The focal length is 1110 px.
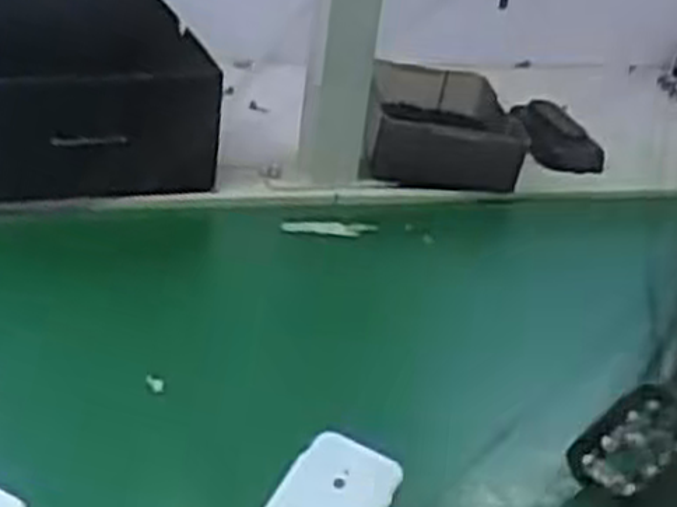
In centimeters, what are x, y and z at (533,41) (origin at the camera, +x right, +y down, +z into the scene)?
(24.2, -26.3, 138.4)

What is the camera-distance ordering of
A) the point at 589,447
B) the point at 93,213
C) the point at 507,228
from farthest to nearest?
the point at 507,228 → the point at 93,213 → the point at 589,447

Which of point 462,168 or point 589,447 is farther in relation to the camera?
point 462,168

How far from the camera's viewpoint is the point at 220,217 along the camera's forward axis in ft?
2.51

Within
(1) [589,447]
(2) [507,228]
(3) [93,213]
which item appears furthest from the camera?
(2) [507,228]

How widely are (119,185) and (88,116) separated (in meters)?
0.06

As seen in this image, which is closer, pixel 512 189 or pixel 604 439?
pixel 604 439

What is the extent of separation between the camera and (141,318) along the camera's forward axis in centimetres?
75.5

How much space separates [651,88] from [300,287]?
0.54 m

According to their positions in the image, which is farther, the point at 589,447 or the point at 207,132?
the point at 207,132

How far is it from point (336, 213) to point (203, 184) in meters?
0.10

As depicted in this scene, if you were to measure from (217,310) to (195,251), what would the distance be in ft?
0.14

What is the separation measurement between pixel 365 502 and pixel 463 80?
0.54m

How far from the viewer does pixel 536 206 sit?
85.0cm

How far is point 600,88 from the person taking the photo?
1.13 metres

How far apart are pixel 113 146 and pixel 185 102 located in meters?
0.06

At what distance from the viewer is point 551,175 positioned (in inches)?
34.72

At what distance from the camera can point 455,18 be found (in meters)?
1.31

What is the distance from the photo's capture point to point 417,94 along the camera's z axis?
3.156 feet

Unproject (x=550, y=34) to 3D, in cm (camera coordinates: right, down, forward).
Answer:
(26.1, -27.1, 137.9)

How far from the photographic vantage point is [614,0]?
1.31 metres

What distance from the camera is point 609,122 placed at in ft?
3.76

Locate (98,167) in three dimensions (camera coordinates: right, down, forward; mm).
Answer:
(-161, -57, 734)
